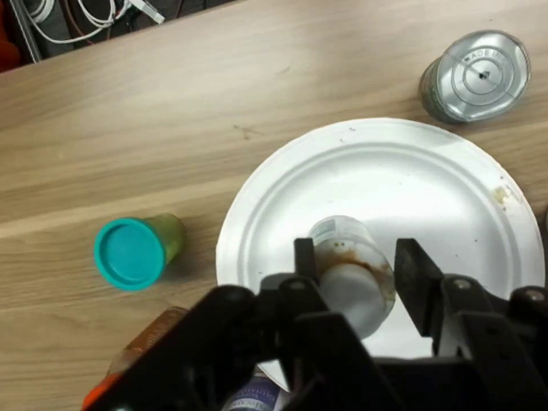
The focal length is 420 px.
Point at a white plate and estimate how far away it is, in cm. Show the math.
Pixel: (389, 172)
Edge pixels: (233, 203), (530, 210)
Span in the image = √((530 − 233)² + (210 − 203)²) = 297 px
Actual span ≈ 19.2 cm
Distance from the camera = focal length × actual span ÷ span in the image = 420 × 19.2 ÷ 297 = 27.2 cm
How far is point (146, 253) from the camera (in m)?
0.283
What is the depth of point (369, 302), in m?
0.163
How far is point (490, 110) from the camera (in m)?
0.214
